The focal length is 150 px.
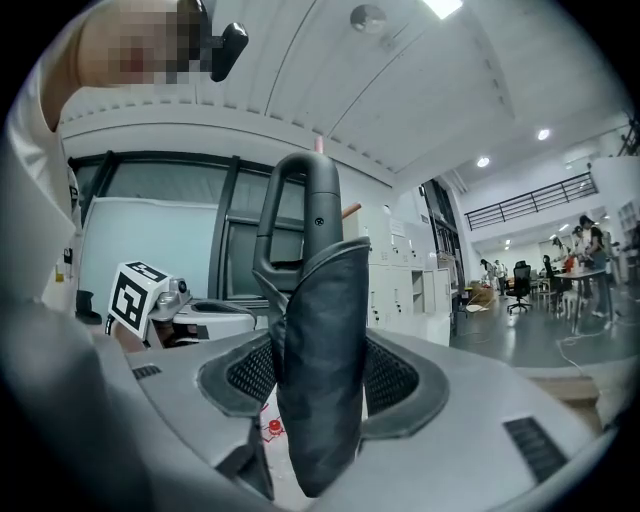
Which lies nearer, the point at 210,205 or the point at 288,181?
the point at 210,205

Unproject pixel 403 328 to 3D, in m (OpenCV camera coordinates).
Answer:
(0.655, 0.605, 1.056)

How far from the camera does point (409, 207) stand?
231.4 cm

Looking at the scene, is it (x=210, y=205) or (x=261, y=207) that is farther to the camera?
(x=261, y=207)

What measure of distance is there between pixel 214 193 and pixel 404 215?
254.3 centimetres

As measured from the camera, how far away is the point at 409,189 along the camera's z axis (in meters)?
2.048

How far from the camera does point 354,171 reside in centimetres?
179.1

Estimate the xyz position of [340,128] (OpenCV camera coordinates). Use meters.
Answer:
(0.201, -1.383, 1.374)

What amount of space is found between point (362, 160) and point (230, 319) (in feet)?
7.131

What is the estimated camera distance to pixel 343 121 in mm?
1283

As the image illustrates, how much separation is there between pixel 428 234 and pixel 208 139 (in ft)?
8.543

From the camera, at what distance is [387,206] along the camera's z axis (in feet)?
4.141

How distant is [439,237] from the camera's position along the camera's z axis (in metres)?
3.623

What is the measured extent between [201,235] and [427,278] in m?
2.172

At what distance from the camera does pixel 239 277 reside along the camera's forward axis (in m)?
1.368

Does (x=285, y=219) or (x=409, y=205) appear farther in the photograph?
(x=409, y=205)

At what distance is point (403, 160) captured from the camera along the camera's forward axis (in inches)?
70.43
